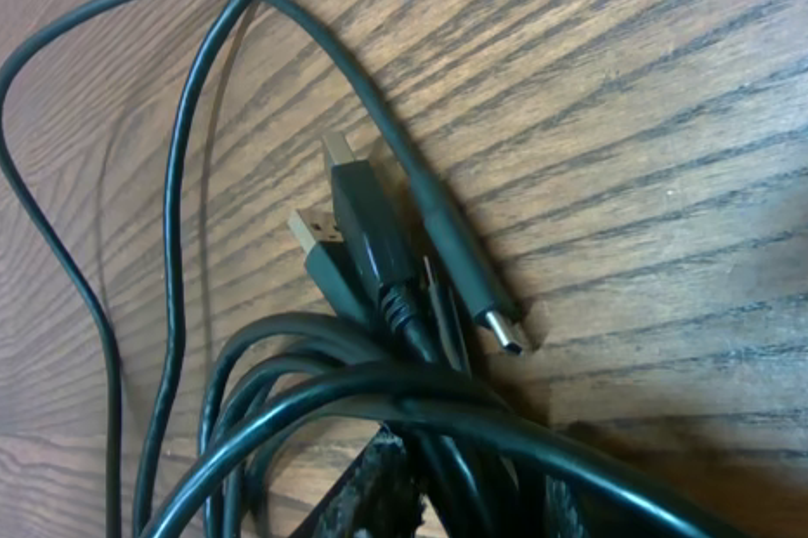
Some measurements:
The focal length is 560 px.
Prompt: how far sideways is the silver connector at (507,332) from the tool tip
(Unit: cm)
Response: 0.3 centimetres right

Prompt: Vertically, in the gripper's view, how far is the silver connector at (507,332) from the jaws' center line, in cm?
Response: 1.7 centimetres up

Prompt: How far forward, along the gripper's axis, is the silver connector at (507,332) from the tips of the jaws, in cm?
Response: About 1.3 centimetres

